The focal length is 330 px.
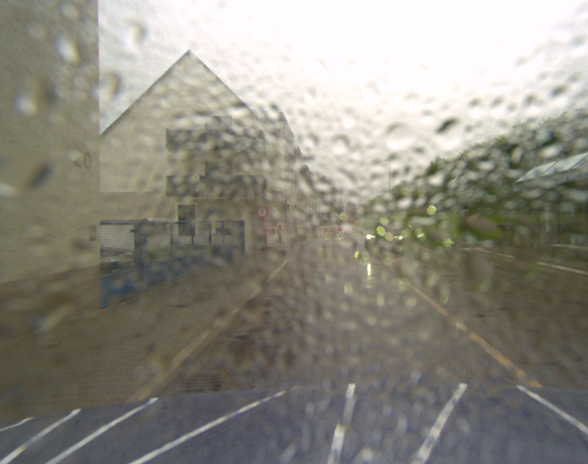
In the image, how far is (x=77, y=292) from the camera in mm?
5802

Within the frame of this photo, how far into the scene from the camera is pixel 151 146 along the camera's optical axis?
75.9 ft

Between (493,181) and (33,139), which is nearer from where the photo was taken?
(33,139)

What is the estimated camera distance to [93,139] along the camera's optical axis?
6.10 m

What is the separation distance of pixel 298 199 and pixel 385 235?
1623 centimetres

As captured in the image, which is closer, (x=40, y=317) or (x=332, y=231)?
(x=40, y=317)

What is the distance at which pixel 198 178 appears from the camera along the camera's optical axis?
74.8 ft

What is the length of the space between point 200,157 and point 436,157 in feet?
62.1

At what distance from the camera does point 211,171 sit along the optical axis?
74.6 ft

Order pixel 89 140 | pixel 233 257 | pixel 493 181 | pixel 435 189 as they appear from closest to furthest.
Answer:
pixel 89 140 → pixel 233 257 → pixel 493 181 → pixel 435 189

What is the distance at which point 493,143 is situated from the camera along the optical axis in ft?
53.8

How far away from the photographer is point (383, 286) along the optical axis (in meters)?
7.62

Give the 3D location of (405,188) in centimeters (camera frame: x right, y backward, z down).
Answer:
(1408, -3886, -546)

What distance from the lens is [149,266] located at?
7.70 m

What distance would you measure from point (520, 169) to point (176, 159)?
20.3m

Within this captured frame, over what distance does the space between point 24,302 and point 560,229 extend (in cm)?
1341

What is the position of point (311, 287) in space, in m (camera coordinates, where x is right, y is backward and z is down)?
(0.50, -8.14, 1.34)

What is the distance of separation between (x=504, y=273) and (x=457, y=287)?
3377mm

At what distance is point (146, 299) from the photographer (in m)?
7.77

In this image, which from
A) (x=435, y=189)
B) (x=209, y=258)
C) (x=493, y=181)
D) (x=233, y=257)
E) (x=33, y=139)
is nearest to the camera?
(x=33, y=139)

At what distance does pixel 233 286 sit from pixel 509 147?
47.5ft

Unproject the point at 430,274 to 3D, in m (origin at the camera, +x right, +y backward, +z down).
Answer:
(3.97, -8.96, 1.23)

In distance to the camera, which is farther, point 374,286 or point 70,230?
point 374,286
